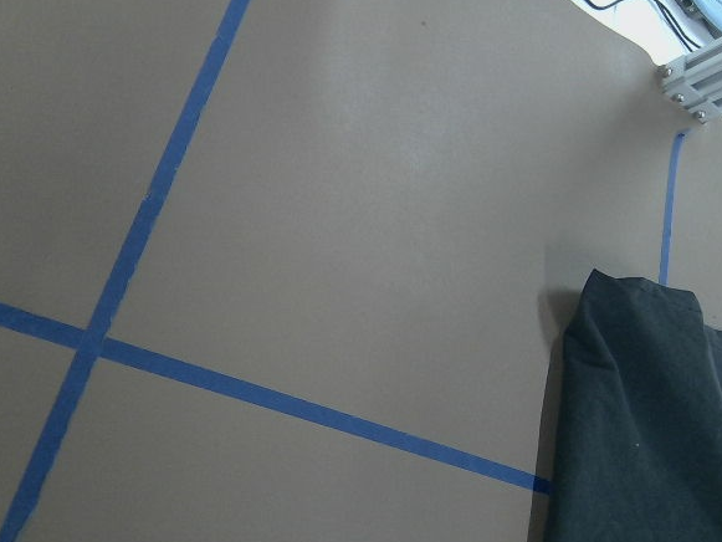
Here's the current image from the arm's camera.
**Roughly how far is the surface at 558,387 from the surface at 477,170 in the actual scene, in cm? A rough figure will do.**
Roughly 17 cm.

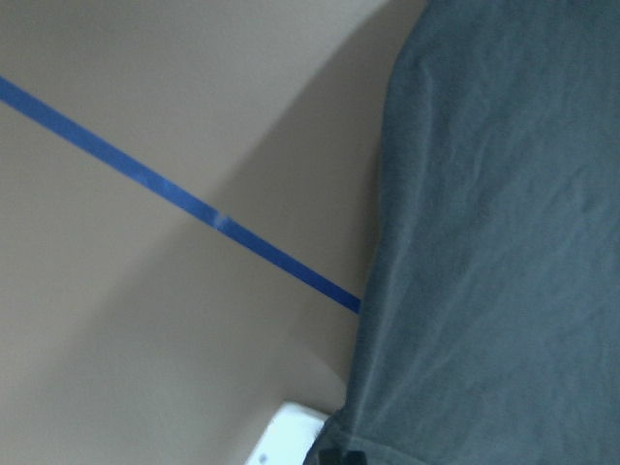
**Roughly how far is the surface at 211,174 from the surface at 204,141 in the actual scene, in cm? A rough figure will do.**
Roughly 2 cm.

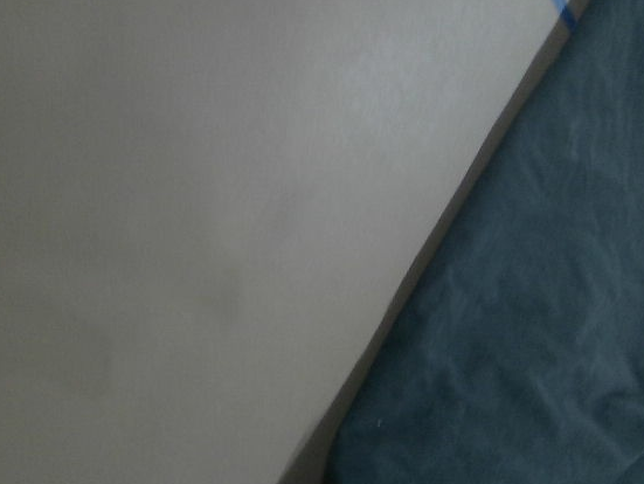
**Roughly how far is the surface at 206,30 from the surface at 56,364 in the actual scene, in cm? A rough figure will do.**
Roughly 14 cm.

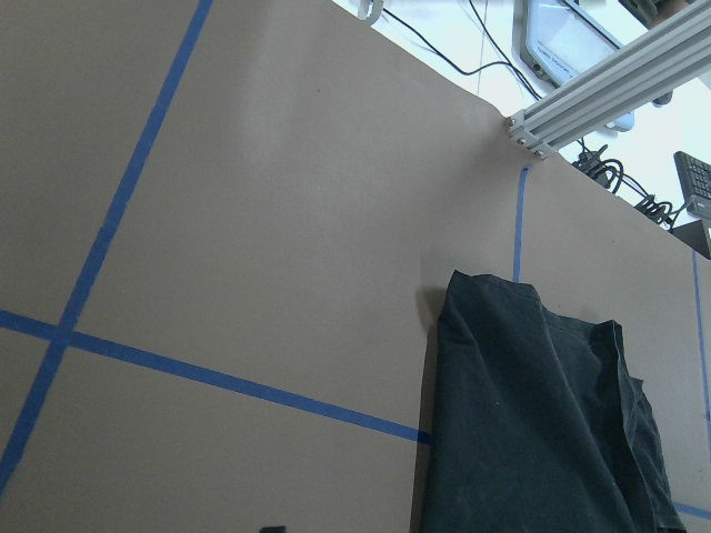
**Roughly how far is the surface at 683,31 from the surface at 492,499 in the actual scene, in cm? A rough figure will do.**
Roughly 46 cm.

